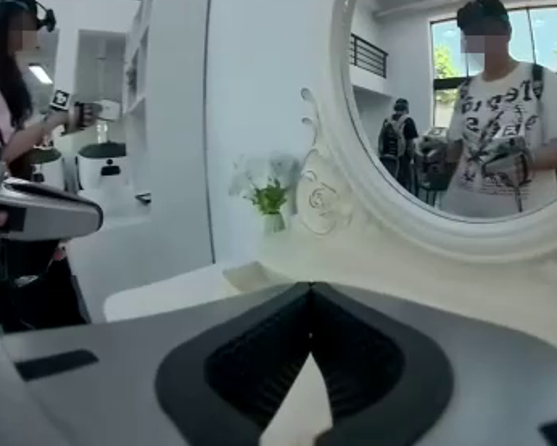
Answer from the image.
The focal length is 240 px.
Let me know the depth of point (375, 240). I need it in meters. 0.425 m.
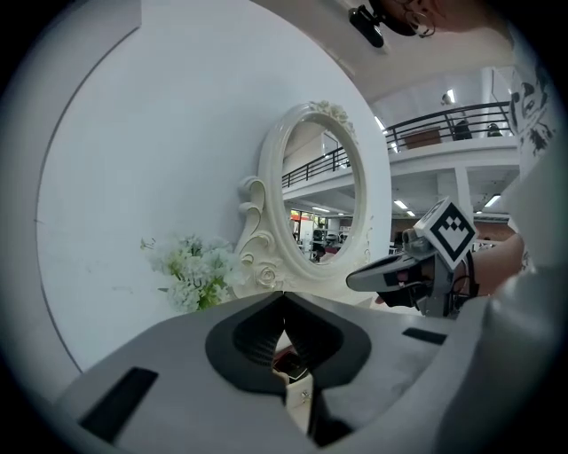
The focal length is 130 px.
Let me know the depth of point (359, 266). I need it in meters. 0.581 m.
